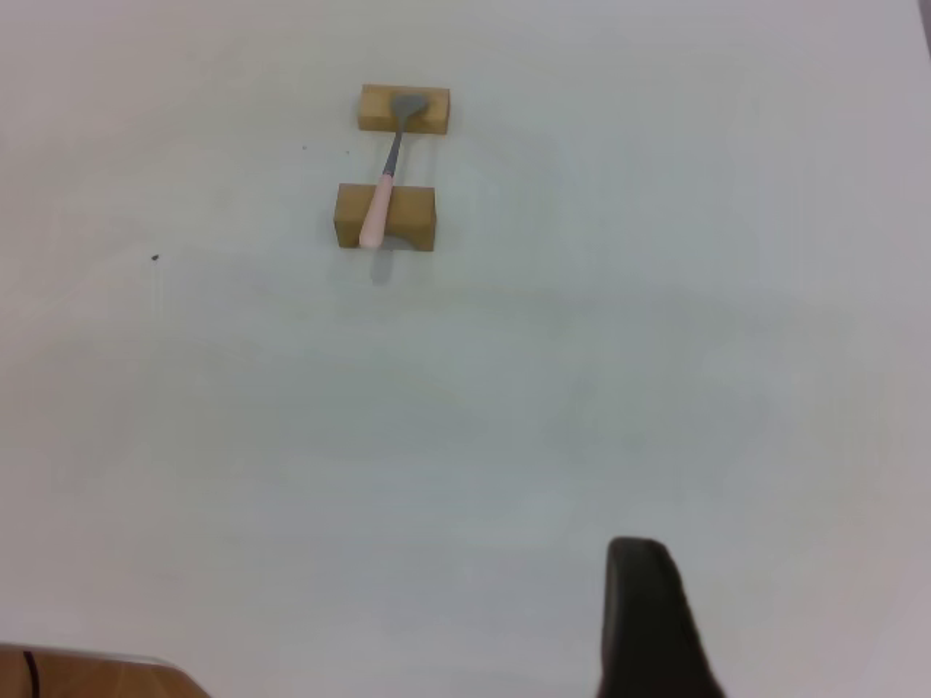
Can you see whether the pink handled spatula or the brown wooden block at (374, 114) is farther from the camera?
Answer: The brown wooden block.
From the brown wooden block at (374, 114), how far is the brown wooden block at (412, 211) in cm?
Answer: Roughly 10.5 centimeters.
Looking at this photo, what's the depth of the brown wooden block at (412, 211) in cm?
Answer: Roughly 54.3 centimeters.
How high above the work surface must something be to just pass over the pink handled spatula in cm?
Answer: Roughly 3.7 centimeters.
